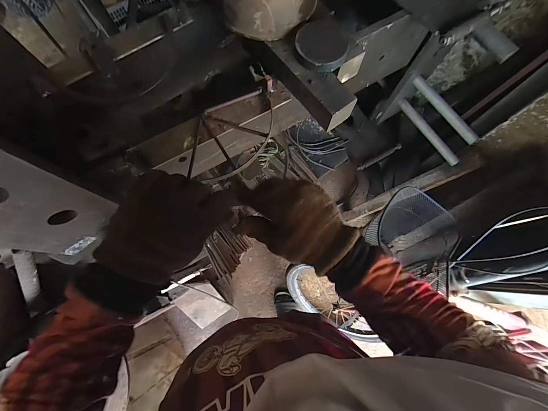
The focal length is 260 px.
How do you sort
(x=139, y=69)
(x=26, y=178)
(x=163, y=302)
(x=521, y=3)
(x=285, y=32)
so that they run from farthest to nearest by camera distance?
1. (x=163, y=302)
2. (x=521, y=3)
3. (x=139, y=69)
4. (x=285, y=32)
5. (x=26, y=178)

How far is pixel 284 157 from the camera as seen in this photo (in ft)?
3.352

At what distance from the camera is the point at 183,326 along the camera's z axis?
124.3 centimetres

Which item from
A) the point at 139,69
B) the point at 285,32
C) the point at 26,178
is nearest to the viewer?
the point at 26,178

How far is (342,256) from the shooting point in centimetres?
31.0

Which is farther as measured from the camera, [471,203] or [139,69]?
[471,203]

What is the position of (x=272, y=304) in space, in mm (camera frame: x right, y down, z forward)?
(-5, 470, 1263)

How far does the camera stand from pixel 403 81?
708 millimetres

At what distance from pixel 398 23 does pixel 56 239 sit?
2.232 feet

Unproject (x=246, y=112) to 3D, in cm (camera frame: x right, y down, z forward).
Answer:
(-4.5, -15.2, 43.3)

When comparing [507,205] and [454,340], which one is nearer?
[454,340]

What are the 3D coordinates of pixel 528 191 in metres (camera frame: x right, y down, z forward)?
(0.746, -0.041, 0.776)

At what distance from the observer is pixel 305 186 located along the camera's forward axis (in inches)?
12.88

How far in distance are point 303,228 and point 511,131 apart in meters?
0.819

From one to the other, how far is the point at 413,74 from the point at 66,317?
83.1 centimetres

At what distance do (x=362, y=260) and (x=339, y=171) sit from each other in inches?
44.04

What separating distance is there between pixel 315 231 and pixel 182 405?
23.1cm

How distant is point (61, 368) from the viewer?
0.230m

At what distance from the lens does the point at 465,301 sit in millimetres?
812

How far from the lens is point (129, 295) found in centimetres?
25.8

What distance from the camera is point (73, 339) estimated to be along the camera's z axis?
0.235 m

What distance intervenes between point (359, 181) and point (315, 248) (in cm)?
117.4

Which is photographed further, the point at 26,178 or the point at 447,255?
the point at 447,255
